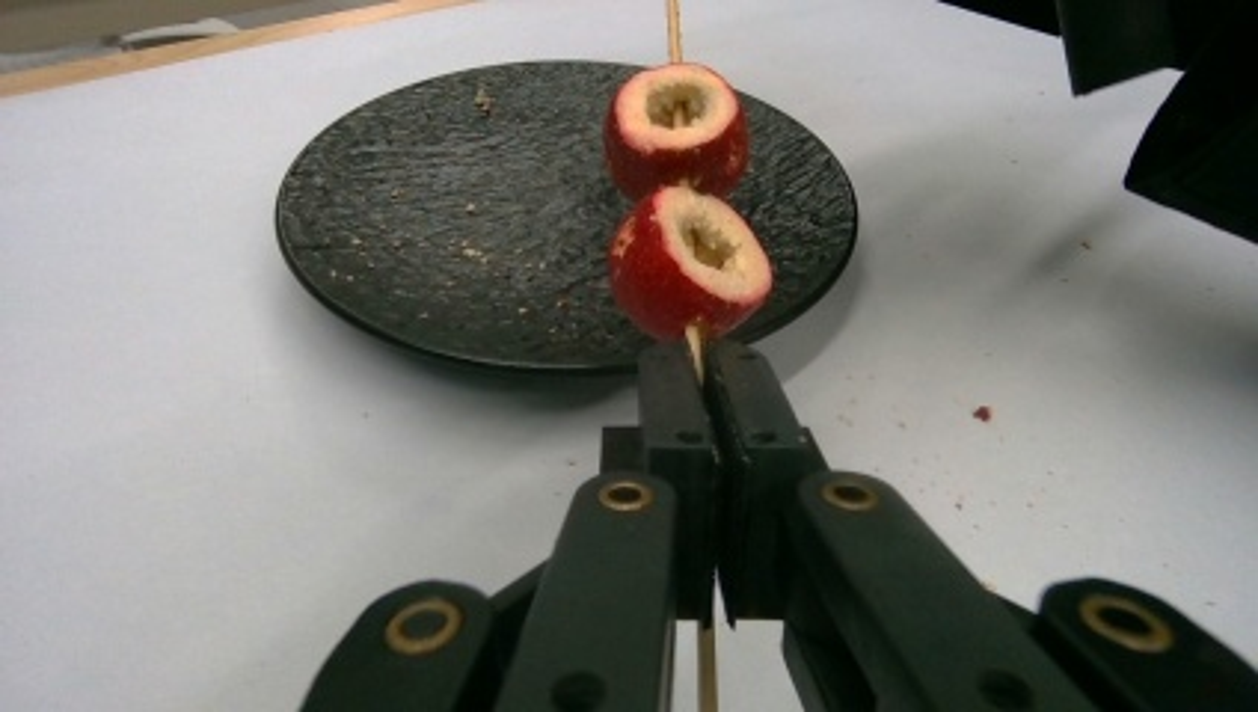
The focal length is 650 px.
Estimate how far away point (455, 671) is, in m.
0.050
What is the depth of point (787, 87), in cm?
36.5
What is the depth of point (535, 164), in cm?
27.1
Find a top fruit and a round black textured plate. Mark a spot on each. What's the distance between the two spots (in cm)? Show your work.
Top fruit: pixel (674, 129), depth ≈ 12.5 cm
Round black textured plate: pixel (452, 209), depth ≈ 24.3 cm
Difference in the image plane ≈ 7.7 cm
Depth difference = 24.3 - 12.5 = 11.8 cm
Distance = √(difference in the image plane² + depth difference²) = √(7.7² + 11.8²) = 14.1 cm
